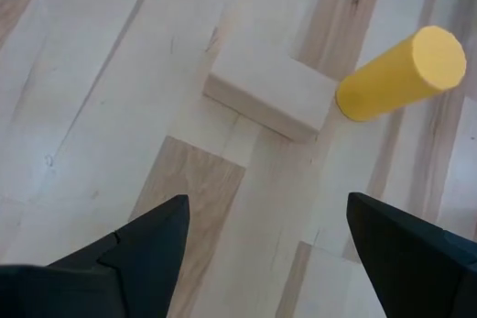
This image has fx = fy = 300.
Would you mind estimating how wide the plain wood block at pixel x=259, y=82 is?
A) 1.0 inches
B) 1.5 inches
B)
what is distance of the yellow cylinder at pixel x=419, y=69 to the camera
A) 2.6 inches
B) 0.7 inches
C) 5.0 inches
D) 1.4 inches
C)
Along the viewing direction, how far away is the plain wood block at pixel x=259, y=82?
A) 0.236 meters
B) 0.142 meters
B)
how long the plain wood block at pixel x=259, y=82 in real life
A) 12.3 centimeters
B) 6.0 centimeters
B)
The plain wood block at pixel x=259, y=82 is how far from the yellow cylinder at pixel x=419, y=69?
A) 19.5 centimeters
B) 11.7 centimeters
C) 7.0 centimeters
C)
